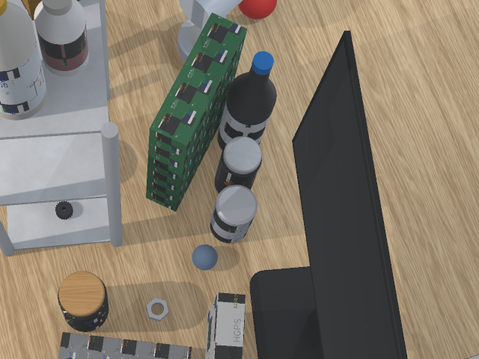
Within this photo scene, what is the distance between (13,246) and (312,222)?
0.483 meters

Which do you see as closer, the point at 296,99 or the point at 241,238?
the point at 241,238

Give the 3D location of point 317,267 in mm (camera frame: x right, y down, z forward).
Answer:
(117, 131, 1279)

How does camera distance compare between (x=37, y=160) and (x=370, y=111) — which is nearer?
(x=37, y=160)

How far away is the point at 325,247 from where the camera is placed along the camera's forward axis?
1225mm

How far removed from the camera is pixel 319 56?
158.6 centimetres

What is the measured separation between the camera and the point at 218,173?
141.6 cm

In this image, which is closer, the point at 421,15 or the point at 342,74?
the point at 342,74

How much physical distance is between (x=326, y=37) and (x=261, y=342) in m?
0.585

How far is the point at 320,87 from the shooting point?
1187mm

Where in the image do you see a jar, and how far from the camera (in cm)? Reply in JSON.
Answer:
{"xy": [83, 301], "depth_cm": 124.9}

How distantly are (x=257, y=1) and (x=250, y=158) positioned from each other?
345 millimetres

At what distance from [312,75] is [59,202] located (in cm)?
51.3

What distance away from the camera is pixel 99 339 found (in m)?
1.343

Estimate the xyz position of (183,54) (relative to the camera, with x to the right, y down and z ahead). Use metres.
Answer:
(-0.100, -0.223, 1.529)

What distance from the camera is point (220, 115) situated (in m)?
1.444

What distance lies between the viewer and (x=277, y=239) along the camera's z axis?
1460 mm

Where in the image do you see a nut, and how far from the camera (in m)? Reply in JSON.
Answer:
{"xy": [157, 316], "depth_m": 1.376}

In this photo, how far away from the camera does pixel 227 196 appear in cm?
134.6
